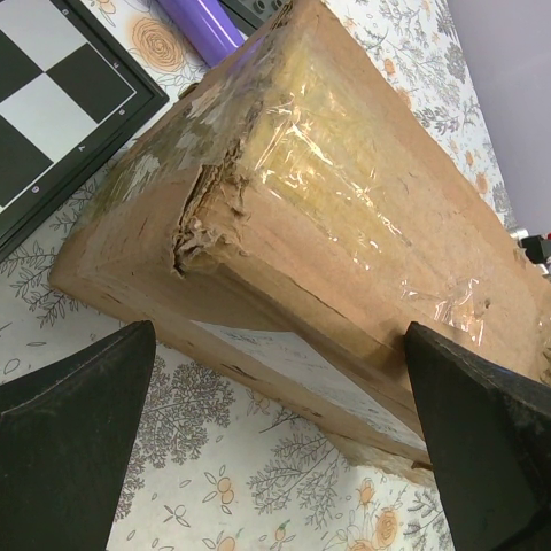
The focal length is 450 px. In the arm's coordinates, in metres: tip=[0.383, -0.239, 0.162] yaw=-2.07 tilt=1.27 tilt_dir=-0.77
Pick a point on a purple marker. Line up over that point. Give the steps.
Purple marker: at (202, 20)
Going straight down, the gripper lands at: (279, 334)
Offset right in the image ≈ 0.017 m (measured parallel to the ground, though from here the point appears left of the landing spot)
Offset up in the image ≈ 0.230 m
Image right, in the arm's axes = (cos(yaw), sin(yaw)) = (cos(-2.07), sin(-2.07)) = (-0.479, -0.878)
Image up, in the arm's axes = (-sin(yaw), cos(yaw)) = (0.878, -0.479)
Move = offset right * image right + offset up * image up = 0.017 * (-0.479, -0.878) + 0.230 * (0.878, -0.479) = (0.194, -0.125) m
Target = tip + move = (0.383, -0.239) + (0.194, -0.125) = (0.577, -0.364) m
Length of the move = sqrt(0.194^2 + (-0.125)^2) = 0.231 m
Already lined up (within 0.02 m)? 0.231 >= 0.02, so no
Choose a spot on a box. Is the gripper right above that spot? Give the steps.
Box: at (286, 220)
Going straight down, the gripper lands at: (279, 334)
Offset right in the image ≈ -0.026 m
Offset up in the image ≈ 0.022 m
Image right, in the arm's axes = (cos(yaw), sin(yaw)) = (cos(-2.07), sin(-2.07)) = (-0.479, -0.878)
Image up, in the arm's axes = (-sin(yaw), cos(yaw)) = (0.878, -0.479)
Move = offset right * image right + offset up * image up = -0.026 * (-0.479, -0.878) + 0.022 * (0.878, -0.479) = (0.032, 0.012) m
Target = tip + move = (0.383, -0.239) + (0.032, 0.012) = (0.415, -0.227) m
Length of the move = sqrt(0.032^2 + 0.012^2) = 0.034 m
Lined up (within 0.02 m)? 0.034 >= 0.02, so no
